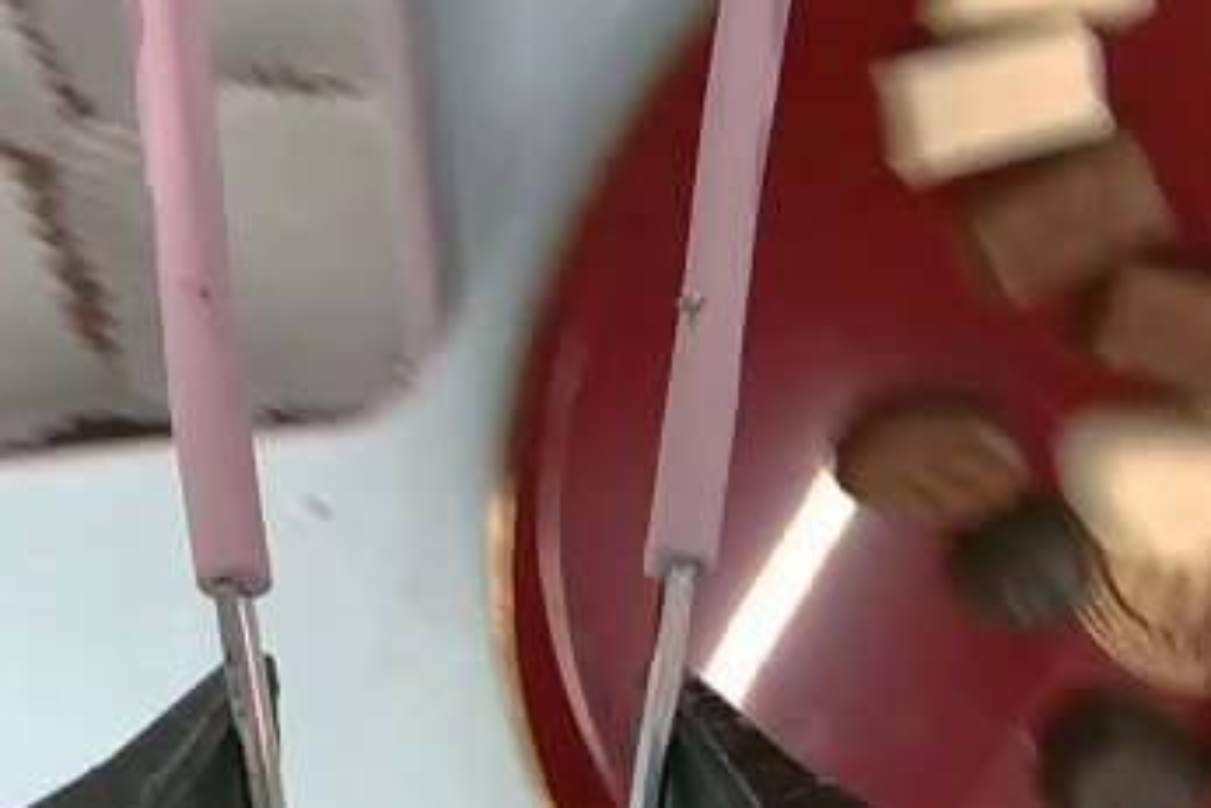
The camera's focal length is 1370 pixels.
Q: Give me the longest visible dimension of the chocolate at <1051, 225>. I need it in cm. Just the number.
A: 3.4
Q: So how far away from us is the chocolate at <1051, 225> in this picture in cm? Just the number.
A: 24.9
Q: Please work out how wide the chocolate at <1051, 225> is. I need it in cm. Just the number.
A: 2.3
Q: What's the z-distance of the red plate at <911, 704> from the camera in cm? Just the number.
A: 29.1
